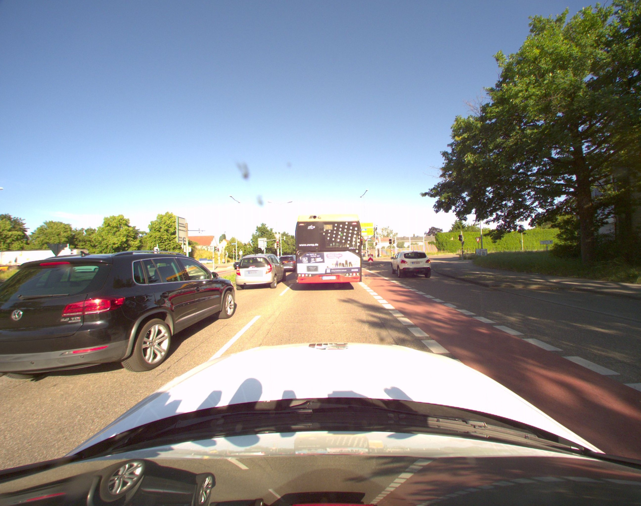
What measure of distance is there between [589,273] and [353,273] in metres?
10.4

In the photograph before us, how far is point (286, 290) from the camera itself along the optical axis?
32.6ft

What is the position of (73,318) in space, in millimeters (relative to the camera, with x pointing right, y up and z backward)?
(-2839, -748, -2711)

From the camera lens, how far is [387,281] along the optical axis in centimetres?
1225

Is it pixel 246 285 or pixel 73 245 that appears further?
pixel 73 245

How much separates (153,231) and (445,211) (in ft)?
203

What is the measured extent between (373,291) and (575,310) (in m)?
5.47

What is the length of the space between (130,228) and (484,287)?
7000cm

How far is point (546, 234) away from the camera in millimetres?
67441

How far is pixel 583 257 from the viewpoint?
11.4 metres

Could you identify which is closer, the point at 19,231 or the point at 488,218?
the point at 488,218

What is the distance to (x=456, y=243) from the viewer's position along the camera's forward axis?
64.0m

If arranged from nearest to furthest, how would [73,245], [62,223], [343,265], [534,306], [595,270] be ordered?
[534,306] < [343,265] < [595,270] < [73,245] < [62,223]

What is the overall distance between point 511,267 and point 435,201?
6.04 meters

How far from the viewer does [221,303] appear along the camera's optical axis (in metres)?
5.62

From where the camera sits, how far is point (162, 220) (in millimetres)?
55483

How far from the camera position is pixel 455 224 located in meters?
77.3

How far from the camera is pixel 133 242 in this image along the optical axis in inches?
2214

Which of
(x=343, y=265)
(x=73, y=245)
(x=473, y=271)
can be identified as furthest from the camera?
(x=73, y=245)

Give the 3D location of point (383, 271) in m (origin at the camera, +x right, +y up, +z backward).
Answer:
(4.49, -1.49, -18.32)

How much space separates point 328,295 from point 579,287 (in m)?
8.63

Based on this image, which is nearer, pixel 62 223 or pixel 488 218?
pixel 488 218

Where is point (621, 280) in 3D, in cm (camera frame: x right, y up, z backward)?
(1100, -104, -889)
